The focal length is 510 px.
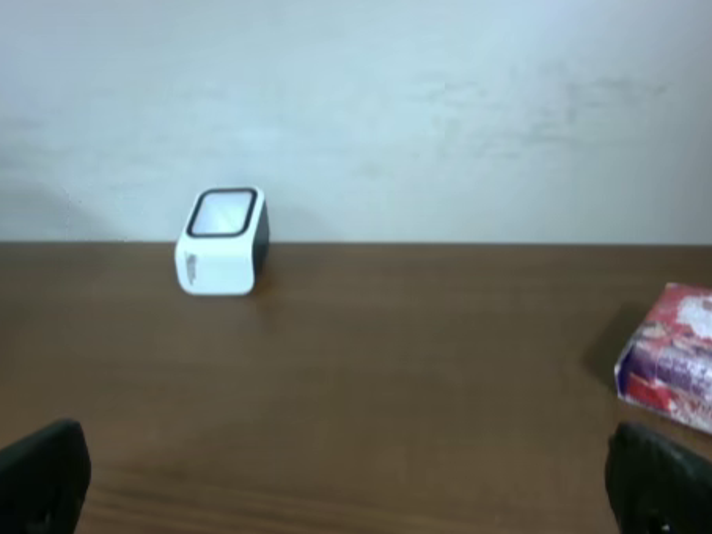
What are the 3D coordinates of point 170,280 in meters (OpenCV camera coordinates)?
(-0.229, 0.016, 0.622)

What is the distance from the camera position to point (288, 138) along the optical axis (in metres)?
0.640

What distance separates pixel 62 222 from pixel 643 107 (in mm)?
779

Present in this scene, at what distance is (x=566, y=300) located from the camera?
0.537 m

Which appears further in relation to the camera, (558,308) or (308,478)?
(558,308)

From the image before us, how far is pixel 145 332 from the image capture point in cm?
53.0

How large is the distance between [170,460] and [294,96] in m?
0.430

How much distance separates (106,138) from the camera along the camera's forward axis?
671mm

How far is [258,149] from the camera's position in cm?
65.1

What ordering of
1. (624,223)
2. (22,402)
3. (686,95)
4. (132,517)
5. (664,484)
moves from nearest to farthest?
1. (664,484)
2. (132,517)
3. (22,402)
4. (686,95)
5. (624,223)

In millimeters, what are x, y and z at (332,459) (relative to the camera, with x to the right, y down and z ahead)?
(-17, 140, 372)

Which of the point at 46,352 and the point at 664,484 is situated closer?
the point at 664,484

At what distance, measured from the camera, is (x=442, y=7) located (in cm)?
54.7

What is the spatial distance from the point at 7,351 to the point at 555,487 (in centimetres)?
52.5

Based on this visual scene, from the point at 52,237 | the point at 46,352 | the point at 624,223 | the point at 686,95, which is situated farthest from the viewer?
the point at 52,237

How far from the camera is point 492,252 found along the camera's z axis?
2.104ft

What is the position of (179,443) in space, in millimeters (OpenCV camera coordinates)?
(-137, 138, 392)

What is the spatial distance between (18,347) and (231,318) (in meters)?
0.222

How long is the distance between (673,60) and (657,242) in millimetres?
215

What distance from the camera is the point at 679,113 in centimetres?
56.1

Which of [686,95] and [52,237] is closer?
[686,95]

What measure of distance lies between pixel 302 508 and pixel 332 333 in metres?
0.195

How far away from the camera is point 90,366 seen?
1.589 feet
